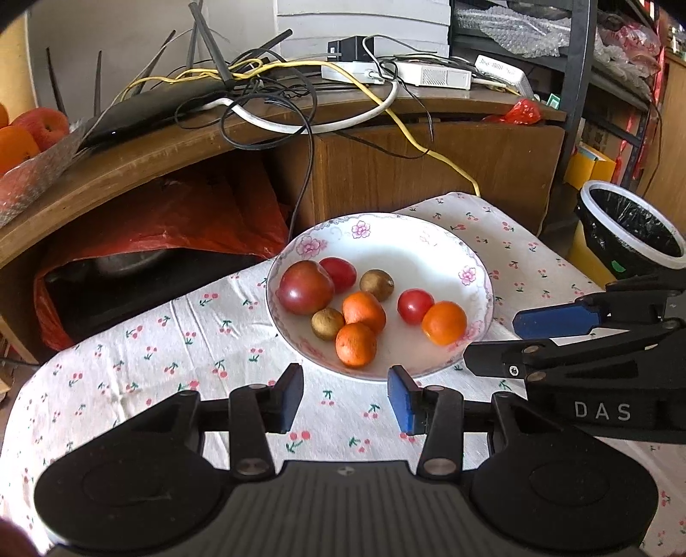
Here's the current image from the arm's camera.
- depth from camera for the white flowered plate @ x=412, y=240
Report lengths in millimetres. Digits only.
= 302
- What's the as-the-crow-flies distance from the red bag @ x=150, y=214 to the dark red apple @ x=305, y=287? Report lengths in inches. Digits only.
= 8.5
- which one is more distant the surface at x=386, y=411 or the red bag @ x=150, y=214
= red bag @ x=150, y=214
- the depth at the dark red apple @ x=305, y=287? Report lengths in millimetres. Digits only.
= 230
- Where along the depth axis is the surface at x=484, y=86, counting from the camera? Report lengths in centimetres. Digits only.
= 45.8
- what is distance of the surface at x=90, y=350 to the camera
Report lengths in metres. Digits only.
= 0.227
